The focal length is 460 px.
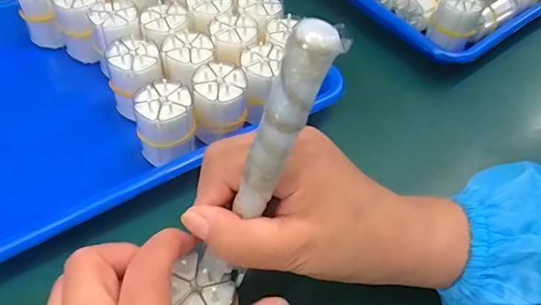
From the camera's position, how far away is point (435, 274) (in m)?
0.241

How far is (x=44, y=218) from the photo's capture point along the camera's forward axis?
12.23 inches

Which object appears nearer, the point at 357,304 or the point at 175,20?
the point at 357,304

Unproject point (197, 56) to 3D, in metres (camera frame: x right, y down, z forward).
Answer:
(-0.054, -0.071, 0.339)

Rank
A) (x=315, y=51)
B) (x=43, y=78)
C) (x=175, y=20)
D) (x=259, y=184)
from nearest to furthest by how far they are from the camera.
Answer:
1. (x=315, y=51)
2. (x=259, y=184)
3. (x=175, y=20)
4. (x=43, y=78)

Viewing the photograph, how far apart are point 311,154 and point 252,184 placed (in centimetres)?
3.4

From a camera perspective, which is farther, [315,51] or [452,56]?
[452,56]

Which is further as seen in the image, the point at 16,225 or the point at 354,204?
the point at 16,225

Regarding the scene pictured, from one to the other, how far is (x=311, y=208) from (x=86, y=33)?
0.263 metres

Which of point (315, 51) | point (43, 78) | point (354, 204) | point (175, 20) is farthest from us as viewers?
point (43, 78)

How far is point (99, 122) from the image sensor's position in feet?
1.261

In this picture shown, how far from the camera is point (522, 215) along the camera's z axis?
251 millimetres

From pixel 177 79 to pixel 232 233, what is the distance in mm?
152

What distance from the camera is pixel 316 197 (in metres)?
0.212

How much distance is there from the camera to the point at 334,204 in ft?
0.701

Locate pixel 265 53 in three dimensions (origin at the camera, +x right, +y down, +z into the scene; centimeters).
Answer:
(-0.4, -7.4, 34.5)

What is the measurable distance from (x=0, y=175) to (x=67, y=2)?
0.145m

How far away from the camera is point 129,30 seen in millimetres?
354

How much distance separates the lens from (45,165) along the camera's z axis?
13.60 inches

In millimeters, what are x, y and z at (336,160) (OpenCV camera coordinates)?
(32, 4, 224)

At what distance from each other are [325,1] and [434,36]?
141mm

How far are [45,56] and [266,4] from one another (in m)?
0.223

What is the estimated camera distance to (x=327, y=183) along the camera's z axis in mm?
214
